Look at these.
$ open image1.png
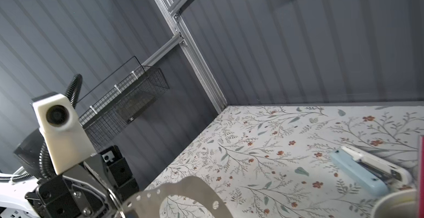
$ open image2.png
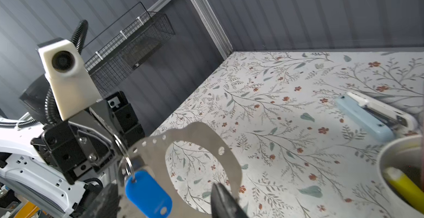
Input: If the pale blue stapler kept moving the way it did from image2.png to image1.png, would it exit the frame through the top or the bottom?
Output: The bottom.
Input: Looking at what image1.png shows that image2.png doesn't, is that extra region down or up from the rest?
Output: Up.
